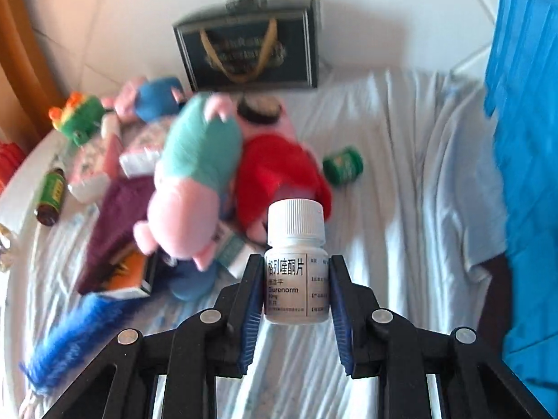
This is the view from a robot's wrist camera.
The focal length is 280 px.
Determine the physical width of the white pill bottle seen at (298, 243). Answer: Approx. 0.026 m.
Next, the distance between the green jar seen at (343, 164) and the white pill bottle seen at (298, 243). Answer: Approx. 0.258 m.
